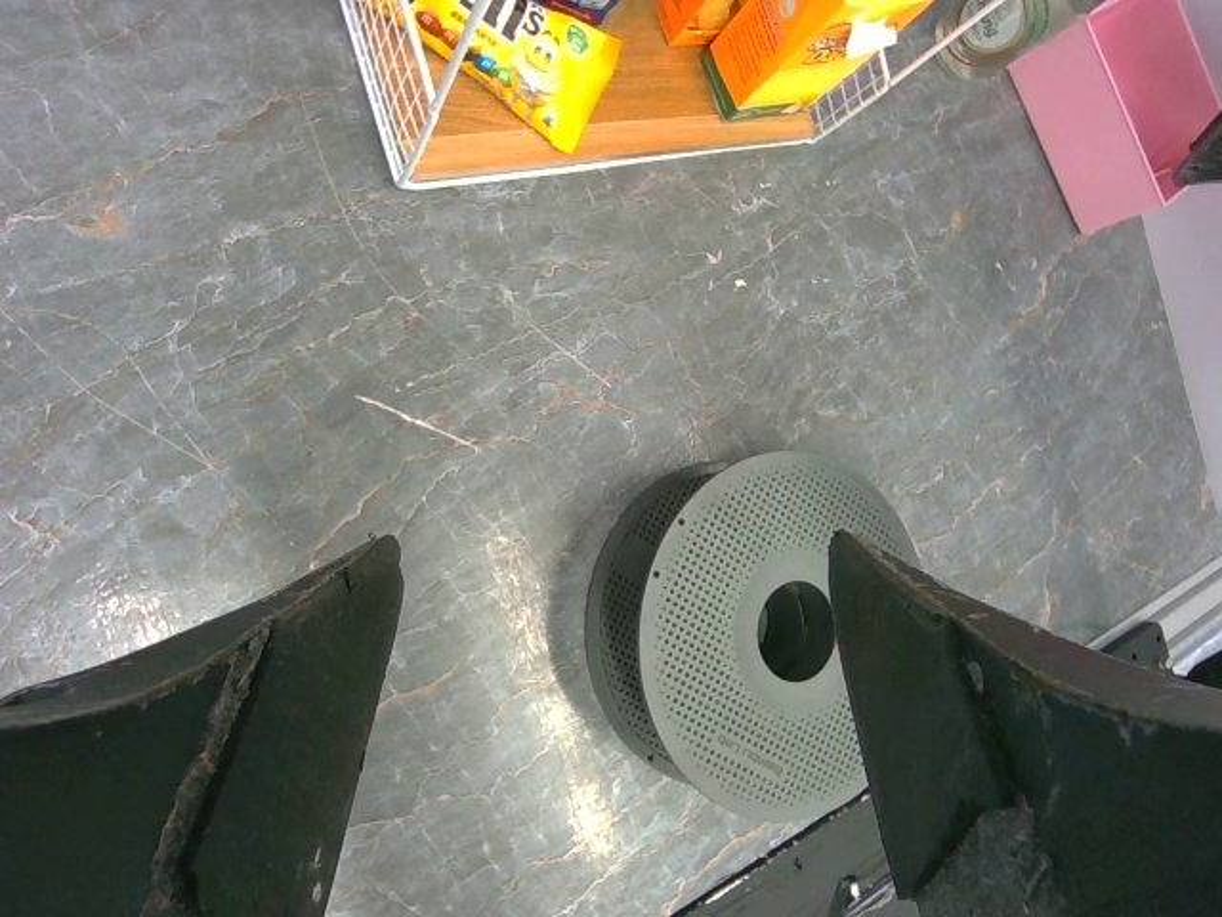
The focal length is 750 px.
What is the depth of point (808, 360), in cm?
51.5
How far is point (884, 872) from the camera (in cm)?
50.2
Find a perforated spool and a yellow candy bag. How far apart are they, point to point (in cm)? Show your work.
Perforated spool: pixel (766, 744), depth: about 39.2 cm
Yellow candy bag: pixel (545, 62), depth: about 40.0 cm
Gap in the image plane: about 38.2 cm
Depth gap = 40.0 - 39.2 = 0.8 cm
Total distance = sqrt(gap in the image plane^2 + depth gap^2) = sqrt(38.2^2 + 0.8^2) = 38.2 cm
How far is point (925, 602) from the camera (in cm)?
10.7
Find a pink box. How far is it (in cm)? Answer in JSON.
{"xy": [1117, 94], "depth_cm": 59.4}
